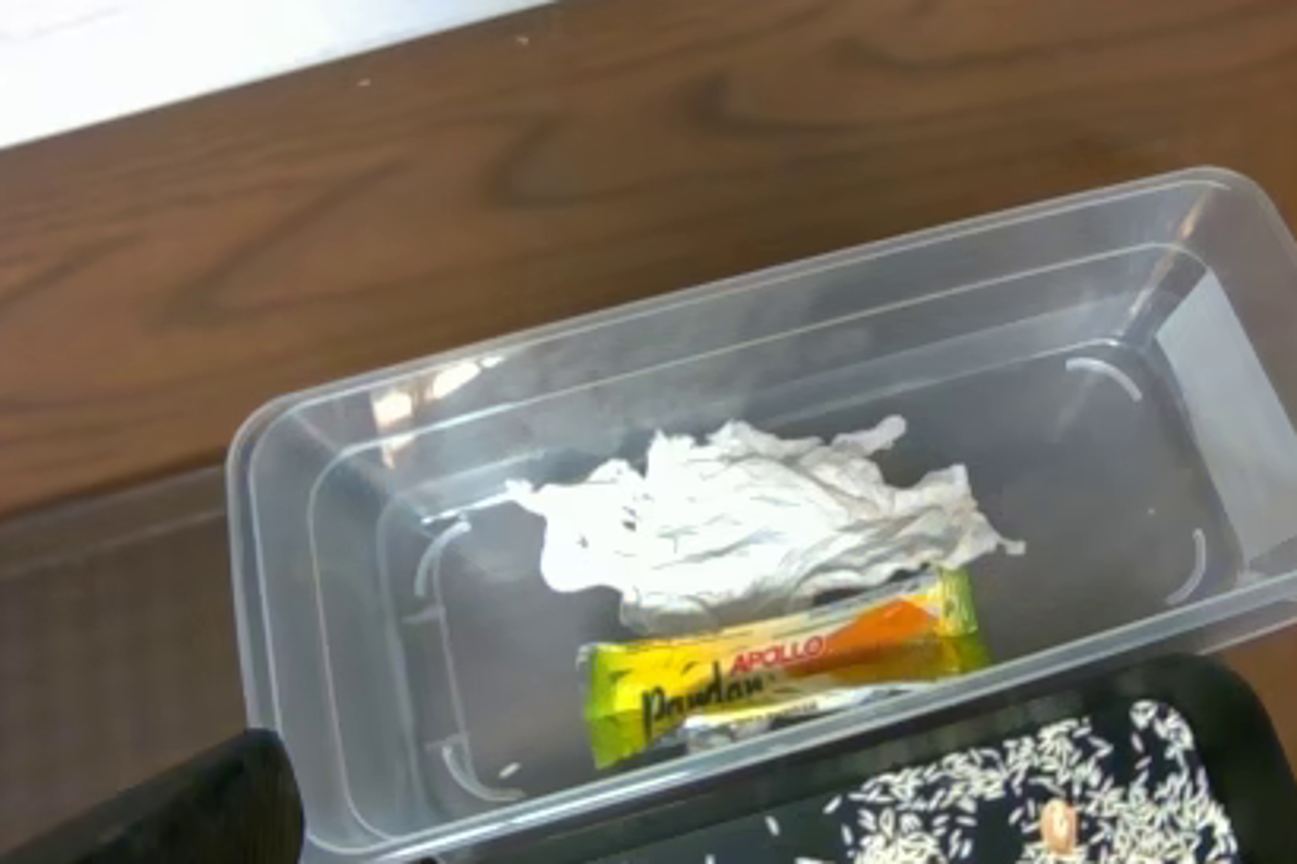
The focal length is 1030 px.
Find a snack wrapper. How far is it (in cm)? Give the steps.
Location: (887, 634)
Opposite edges: (585, 709), (972, 612)
Size in the image = √((972 - 585)² + (709 - 612)²) = 399 px
Actual size ≈ 13.5 cm
Depth = focal length · actual size / size in the image = 1030 · 13.5 / 399 = 34.8 cm
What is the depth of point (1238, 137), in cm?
46.1
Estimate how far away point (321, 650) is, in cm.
28.6
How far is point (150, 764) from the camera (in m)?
0.35
